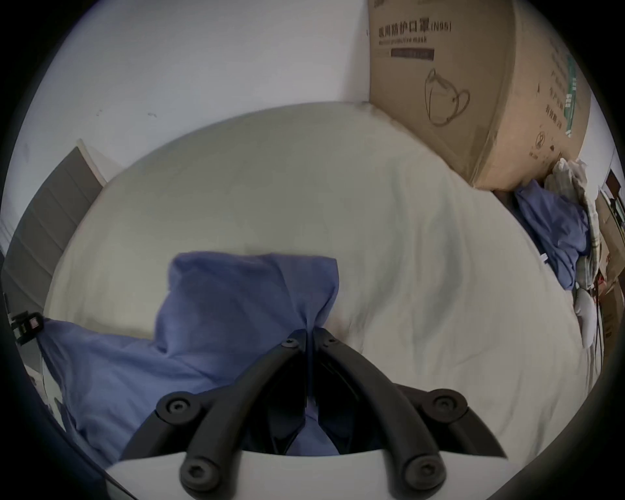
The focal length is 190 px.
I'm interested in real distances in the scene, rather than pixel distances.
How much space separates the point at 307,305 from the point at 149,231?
0.908ft

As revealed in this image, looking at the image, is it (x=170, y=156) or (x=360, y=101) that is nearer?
(x=170, y=156)

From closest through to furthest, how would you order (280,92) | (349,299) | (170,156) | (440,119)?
(349,299) < (440,119) < (170,156) < (280,92)

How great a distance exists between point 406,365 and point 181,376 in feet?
0.59

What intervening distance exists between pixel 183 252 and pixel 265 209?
0.11 metres

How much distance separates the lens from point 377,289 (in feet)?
0.48

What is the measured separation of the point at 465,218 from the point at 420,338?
0.552 ft

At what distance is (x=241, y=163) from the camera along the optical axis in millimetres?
288

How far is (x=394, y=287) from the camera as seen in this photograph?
0.475 feet

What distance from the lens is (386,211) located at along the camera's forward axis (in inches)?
7.64

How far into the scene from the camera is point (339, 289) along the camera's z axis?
148 mm

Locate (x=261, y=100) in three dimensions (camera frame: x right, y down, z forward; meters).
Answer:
(-0.198, -0.584, 0.547)

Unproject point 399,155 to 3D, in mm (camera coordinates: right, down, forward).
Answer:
(151, -165, 271)

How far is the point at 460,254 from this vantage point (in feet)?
0.51

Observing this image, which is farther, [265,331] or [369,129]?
[369,129]

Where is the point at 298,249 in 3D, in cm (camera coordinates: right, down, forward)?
(-1.4, -0.1, 17.4)

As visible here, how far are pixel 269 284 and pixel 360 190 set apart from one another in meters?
0.15

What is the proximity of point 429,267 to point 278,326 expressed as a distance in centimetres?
14.4

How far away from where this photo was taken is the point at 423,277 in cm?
14.7

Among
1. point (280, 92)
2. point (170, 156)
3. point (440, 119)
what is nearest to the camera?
point (440, 119)

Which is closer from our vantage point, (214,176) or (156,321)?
(156,321)

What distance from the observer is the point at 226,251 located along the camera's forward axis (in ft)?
0.59

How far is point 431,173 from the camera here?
0.783ft
